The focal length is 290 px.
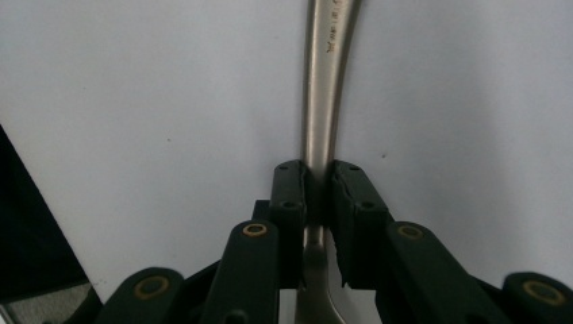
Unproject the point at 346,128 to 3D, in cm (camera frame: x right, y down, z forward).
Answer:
(2.0, -1.1, 10.0)

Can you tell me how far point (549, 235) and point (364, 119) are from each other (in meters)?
0.08

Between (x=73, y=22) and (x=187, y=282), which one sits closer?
(x=187, y=282)

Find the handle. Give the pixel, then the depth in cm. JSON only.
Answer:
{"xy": [325, 81], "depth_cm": 8.2}

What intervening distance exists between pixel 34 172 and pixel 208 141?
6.6cm

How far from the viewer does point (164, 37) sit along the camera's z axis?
10.0 cm

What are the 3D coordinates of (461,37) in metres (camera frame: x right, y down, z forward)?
(0.061, -0.043, 0.101)

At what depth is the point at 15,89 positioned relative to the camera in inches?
4.03

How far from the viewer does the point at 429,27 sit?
100mm

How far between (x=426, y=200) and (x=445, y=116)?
31 millimetres

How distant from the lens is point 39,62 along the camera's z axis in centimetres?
10.1

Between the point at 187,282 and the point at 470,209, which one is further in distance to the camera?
the point at 470,209

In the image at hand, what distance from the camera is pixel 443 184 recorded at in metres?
0.11

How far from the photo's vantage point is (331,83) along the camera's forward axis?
0.08 meters

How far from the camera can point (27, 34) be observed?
0.327 feet

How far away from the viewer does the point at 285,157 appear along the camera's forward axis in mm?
102

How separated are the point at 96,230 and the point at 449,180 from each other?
0.435 ft
